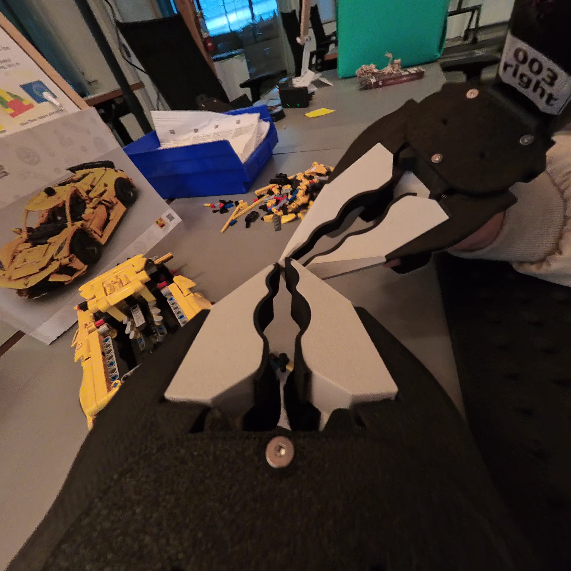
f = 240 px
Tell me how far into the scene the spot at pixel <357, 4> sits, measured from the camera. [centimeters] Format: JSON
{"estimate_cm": 90.3}
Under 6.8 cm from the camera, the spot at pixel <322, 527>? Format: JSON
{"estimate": true}
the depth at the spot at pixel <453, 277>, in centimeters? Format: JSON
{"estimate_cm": 23.0}
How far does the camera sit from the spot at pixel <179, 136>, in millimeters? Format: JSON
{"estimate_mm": 577}
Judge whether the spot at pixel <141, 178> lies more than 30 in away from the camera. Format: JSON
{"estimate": false}
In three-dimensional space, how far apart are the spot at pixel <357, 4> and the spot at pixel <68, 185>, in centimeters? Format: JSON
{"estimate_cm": 123.3}
